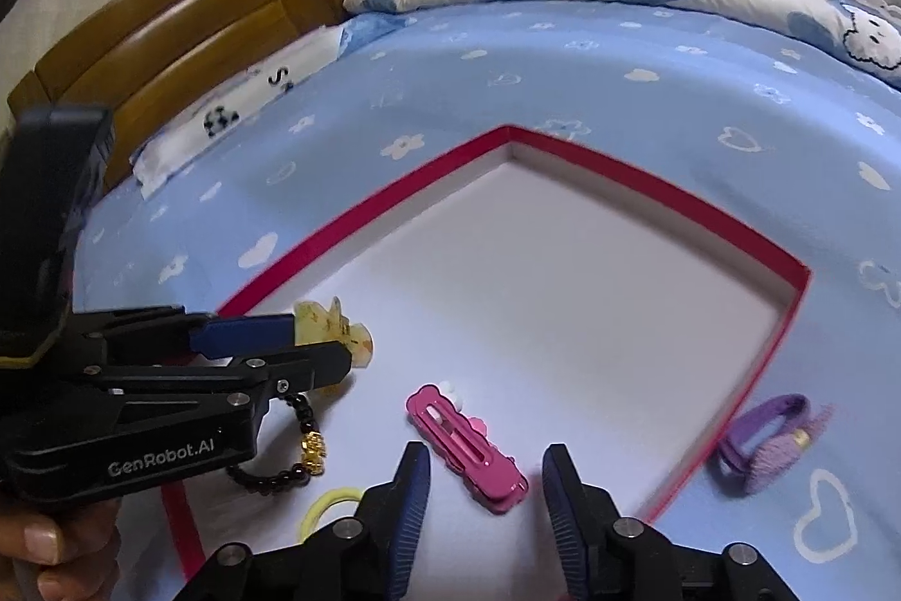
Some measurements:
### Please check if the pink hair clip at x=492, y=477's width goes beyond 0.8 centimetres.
Yes

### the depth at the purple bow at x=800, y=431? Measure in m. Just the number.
0.105

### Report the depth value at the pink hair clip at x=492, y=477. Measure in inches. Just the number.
5.0

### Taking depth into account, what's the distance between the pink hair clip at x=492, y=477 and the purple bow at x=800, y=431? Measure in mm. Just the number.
113

